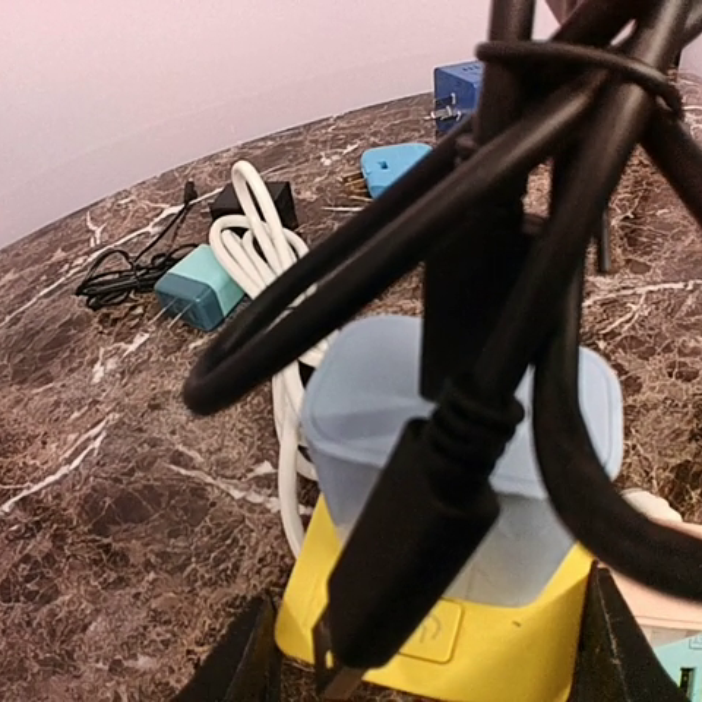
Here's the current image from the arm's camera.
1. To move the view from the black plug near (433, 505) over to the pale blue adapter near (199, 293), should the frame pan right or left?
left
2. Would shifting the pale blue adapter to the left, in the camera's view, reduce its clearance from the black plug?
no
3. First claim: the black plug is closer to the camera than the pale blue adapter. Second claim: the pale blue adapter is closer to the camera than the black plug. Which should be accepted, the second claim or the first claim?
the first claim
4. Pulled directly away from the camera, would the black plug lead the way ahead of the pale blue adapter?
no
